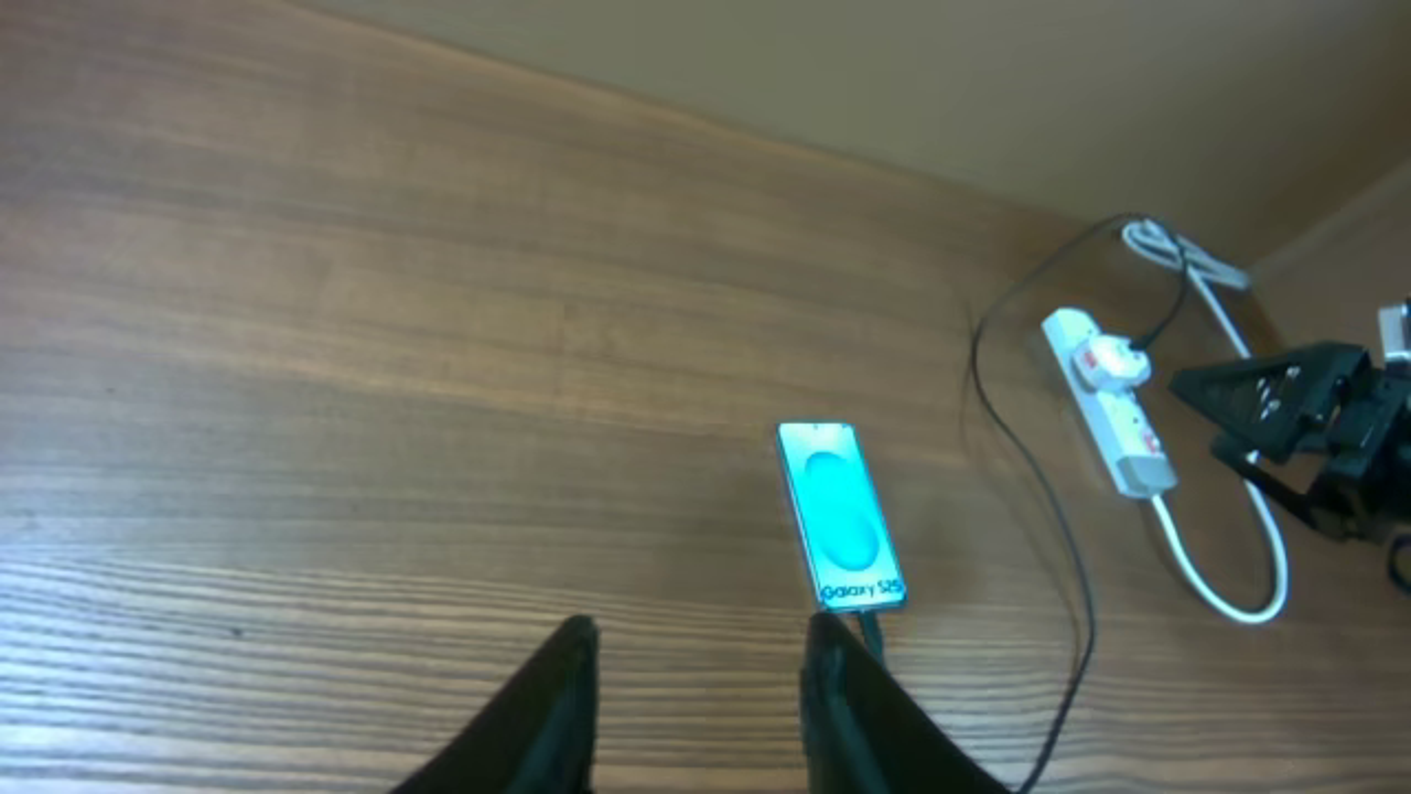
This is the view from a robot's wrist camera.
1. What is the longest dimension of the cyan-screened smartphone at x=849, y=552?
around 142 mm
